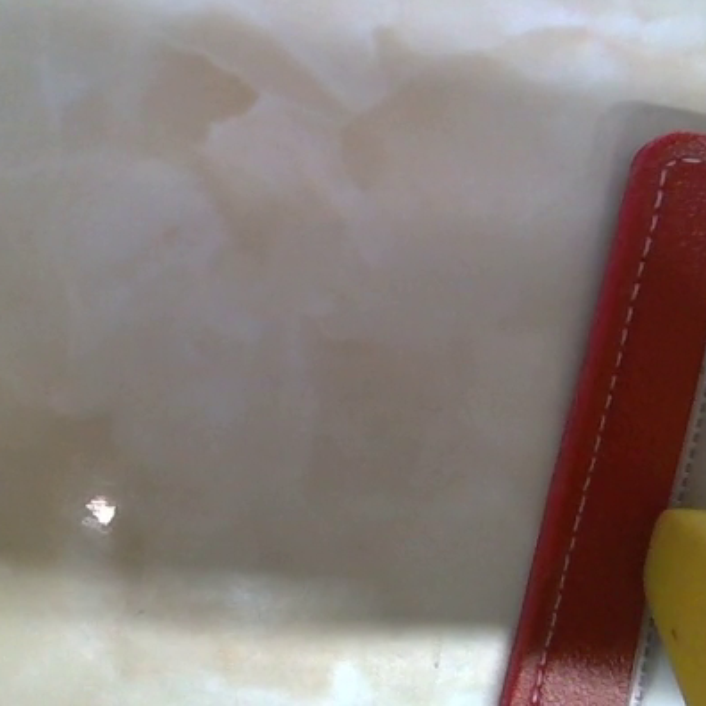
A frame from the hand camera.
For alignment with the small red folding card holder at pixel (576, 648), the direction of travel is right.
